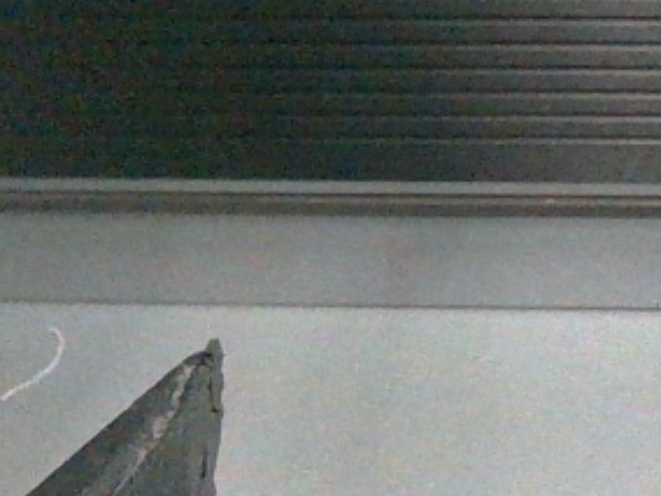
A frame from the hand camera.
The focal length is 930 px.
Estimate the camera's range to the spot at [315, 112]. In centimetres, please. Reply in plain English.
Close to 82.4 centimetres.
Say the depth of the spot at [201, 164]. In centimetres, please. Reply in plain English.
87.2 centimetres from the camera.
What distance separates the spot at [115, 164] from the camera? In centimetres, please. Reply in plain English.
88.9 centimetres, roughly.
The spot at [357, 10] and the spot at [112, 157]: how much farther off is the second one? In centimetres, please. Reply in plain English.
Roughly 12.2 centimetres farther from the camera.
